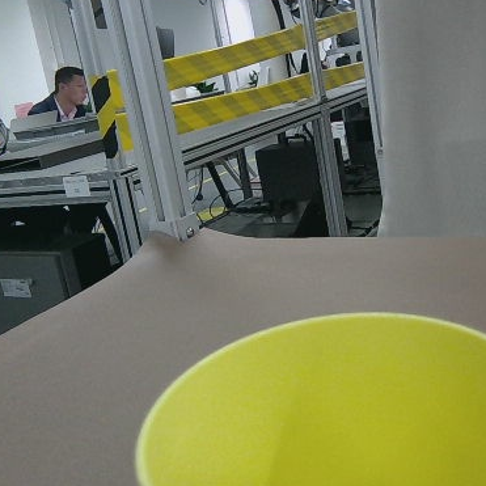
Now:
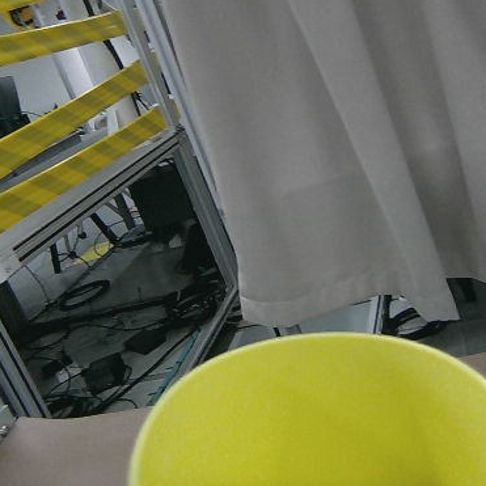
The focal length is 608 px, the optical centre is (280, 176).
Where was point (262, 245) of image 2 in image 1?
[413, 189]
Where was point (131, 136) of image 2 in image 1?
[280, 93]
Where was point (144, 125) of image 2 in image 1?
[294, 86]
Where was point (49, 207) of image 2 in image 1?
[197, 134]
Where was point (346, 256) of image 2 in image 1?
out of view
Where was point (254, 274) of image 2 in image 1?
[398, 217]
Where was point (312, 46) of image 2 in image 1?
out of view
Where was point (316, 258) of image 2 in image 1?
[465, 215]
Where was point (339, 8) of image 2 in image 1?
out of view
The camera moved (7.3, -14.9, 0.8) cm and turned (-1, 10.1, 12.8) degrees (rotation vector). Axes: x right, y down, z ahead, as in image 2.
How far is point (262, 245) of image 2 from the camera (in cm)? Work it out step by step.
Match in image 1: (413, 189)
Lens distortion: small
With the camera's turn undone = (413, 189) rotated by (1, -10.1, -12.8) degrees = (303, 161)
Shift in y = 161 - 245 = -84 px
Pixels from centre = 161 - 176 = -15 px
Depth = (focal length * move down - pixels from centre * move ahead) / shift = (608 * (-14.9) - (-15) * 0.8) / (-84) = (-9059.2 - (-12)) / (-84) = -9047.2 / (-84) = 107.7 cm
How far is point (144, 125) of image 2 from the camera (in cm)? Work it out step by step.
Match in image 1: (294, 86)
Lens distortion: small
With the camera's turn undone = (294, 86) rotated by (1, -10.1, -12.8) degrees = (165, 85)
Shift in y = 85 - 125 = -40 px
Pixels from centre = 85 - 176 = -91 px
Depth = (focal length * move down - pixels from centre * move ahead) / shift = (608 * (-14.9) - (-91) * 0.8) / (-40) = (-9059.2 - (-72.8)) / (-40) = -8986.4 / (-40) = 224.7 cm
